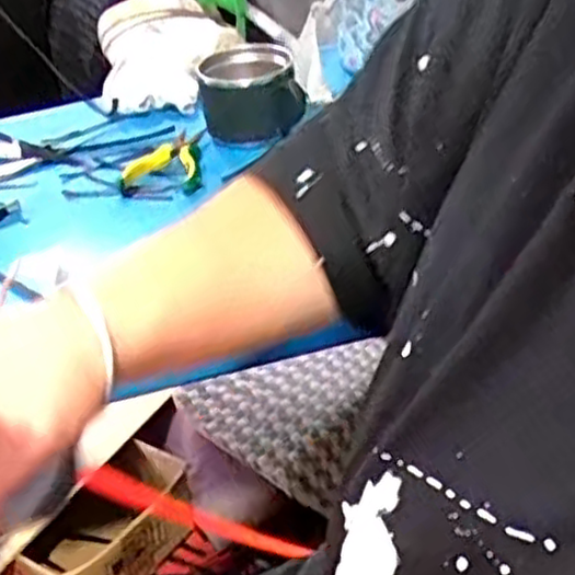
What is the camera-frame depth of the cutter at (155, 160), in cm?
88.2
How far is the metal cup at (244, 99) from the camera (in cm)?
90.8
